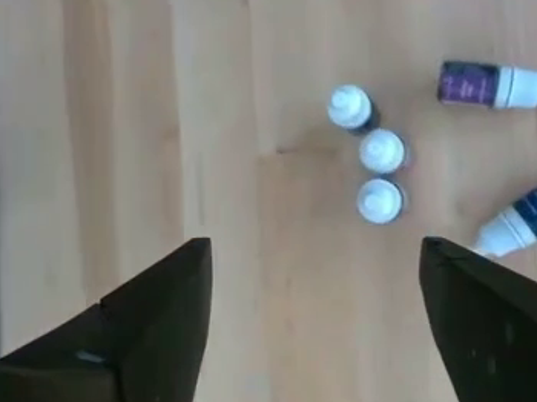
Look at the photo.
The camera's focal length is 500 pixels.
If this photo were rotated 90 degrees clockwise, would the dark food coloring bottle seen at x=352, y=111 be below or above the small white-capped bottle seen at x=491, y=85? above
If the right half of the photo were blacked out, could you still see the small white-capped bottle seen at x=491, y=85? no
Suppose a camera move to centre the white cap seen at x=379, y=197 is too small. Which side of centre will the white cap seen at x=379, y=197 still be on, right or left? right
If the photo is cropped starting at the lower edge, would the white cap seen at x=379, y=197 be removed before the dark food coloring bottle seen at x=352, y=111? yes
